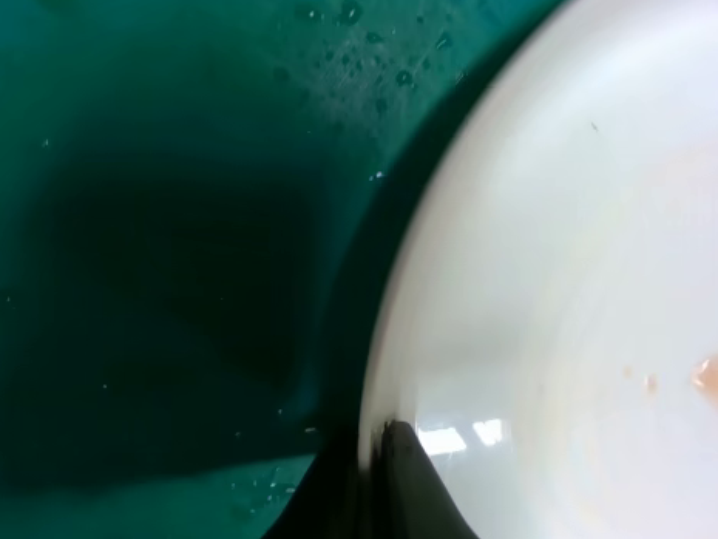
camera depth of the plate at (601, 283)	10.0 cm
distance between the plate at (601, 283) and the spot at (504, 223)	2.5 cm
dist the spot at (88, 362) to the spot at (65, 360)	0.4 cm
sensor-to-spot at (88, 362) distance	9.2 cm
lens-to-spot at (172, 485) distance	9.9 cm
